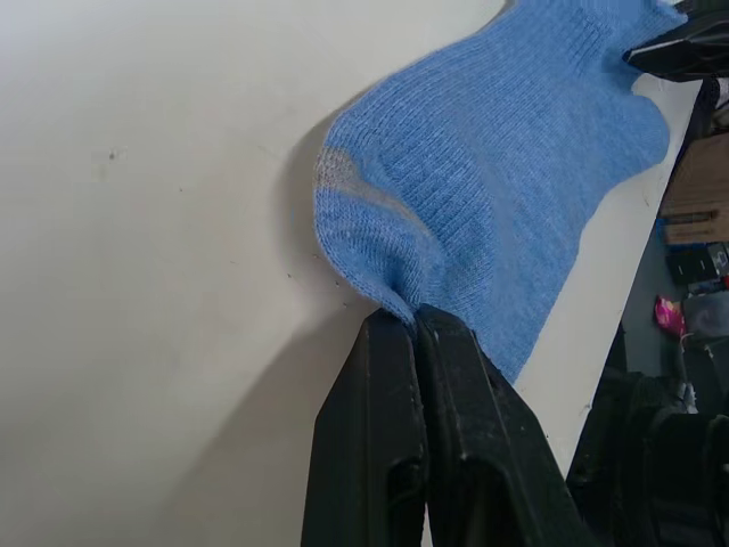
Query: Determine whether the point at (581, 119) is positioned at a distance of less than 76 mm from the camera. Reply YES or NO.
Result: NO
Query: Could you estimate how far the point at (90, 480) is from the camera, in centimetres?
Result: 7.0 cm
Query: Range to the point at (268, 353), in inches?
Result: 3.5 in
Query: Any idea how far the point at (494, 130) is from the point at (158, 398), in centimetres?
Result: 11.3 cm
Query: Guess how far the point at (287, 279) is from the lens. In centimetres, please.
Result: 9.3 cm
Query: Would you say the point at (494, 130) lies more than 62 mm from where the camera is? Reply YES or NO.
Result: YES
